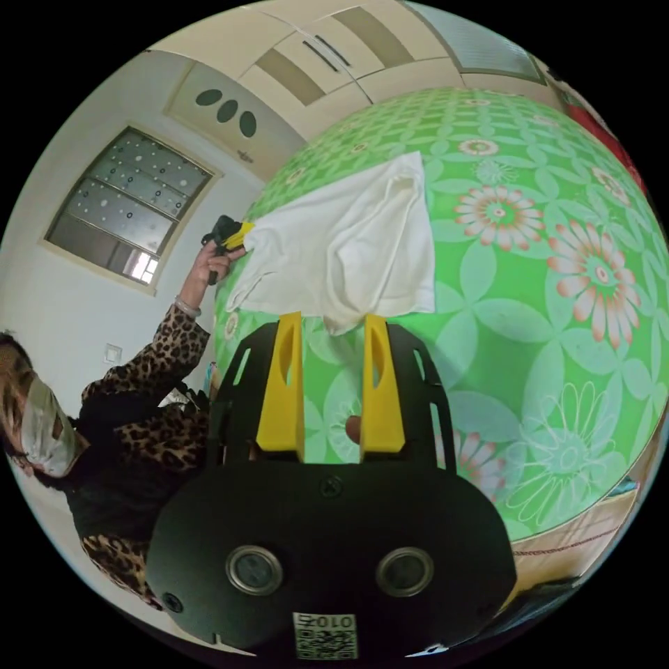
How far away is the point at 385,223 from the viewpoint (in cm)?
20.1

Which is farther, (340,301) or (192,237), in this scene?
(192,237)

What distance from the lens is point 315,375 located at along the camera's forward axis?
209 millimetres

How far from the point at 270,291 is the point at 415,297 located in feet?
0.737

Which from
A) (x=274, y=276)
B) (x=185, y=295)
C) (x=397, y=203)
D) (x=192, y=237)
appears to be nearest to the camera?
(x=397, y=203)

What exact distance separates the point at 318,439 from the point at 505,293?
219 mm

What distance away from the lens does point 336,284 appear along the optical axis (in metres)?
0.211

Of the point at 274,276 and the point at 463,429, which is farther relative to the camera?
the point at 274,276

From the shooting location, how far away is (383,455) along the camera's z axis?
0.060 metres

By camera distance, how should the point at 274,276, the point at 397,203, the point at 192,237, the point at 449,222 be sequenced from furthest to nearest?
the point at 192,237 > the point at 274,276 > the point at 397,203 > the point at 449,222

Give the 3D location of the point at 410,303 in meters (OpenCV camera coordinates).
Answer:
(0.066, -0.035, 0.165)

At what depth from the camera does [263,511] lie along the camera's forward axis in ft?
0.124

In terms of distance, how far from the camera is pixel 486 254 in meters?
0.133

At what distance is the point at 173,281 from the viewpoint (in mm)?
1412

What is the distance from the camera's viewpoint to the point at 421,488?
0.043 metres

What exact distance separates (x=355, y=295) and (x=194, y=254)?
2.083 meters

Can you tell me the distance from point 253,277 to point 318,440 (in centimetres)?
31.9

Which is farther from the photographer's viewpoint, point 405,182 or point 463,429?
point 405,182

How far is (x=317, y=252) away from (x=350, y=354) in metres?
0.154

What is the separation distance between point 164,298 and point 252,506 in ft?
6.958

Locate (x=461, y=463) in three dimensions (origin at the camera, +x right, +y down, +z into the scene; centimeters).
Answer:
(9.2, 8.8, 11.0)

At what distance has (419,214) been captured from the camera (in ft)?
0.582

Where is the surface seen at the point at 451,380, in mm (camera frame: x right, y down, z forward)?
(87, 28, 133)
